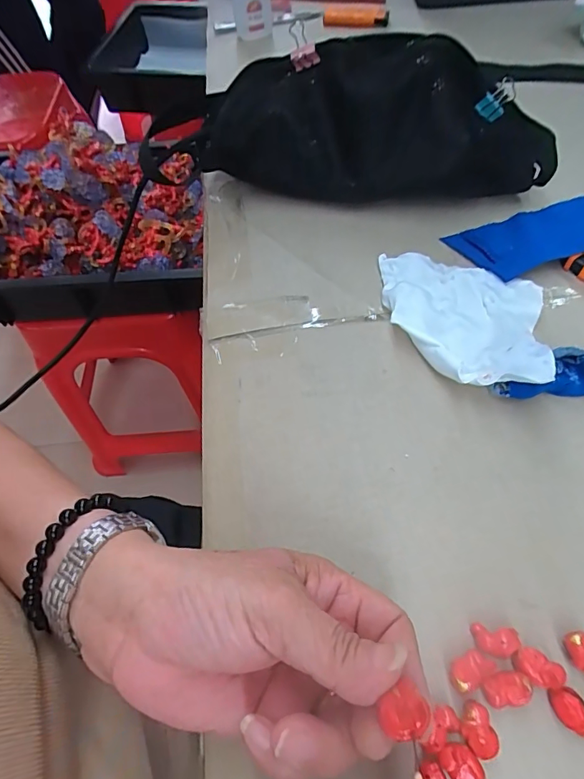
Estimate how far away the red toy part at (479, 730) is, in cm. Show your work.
Endpoints: (466, 701), (490, 760)
Real size ≈ 2.8 cm
Size in the image = sqrt((490 - 466)^2 + (760 - 701)^2) = 64 px
Focal length ≈ 460 px
Distance from the camera = focal length * real size / size in the image = 460 * 2.8 / 64 = 20.1 cm
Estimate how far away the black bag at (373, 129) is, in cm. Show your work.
Endpoints: (139, 158), (553, 135)
Real size ≈ 33.5 cm
Size in the image = sqrt((553 - 139)^2 + (158 - 135)^2) = 415 px
Distance from the camera = focal length * real size / size in the image = 460 * 33.5 / 415 = 37.1 cm
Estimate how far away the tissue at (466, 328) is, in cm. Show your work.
Endpoints: (379, 257), (554, 378)
Real size ≈ 14.4 cm
Size in the image = sqrt((554 - 379)^2 + (378 - 257)^2) = 213 px
Distance from the camera = focal length * real size / size in the image = 460 * 14.4 / 213 = 31.1 cm
